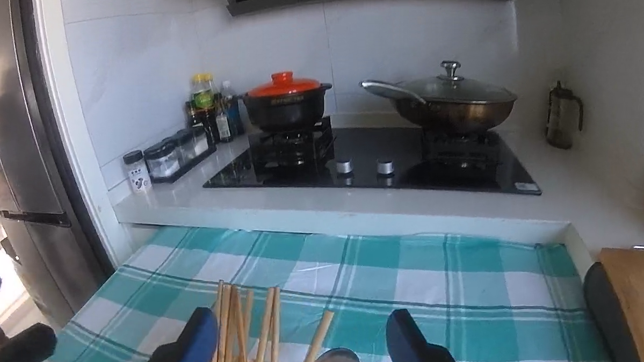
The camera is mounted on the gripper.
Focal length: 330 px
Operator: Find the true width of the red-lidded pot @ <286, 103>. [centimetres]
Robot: 20.0
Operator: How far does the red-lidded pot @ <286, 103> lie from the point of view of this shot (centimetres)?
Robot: 75.5
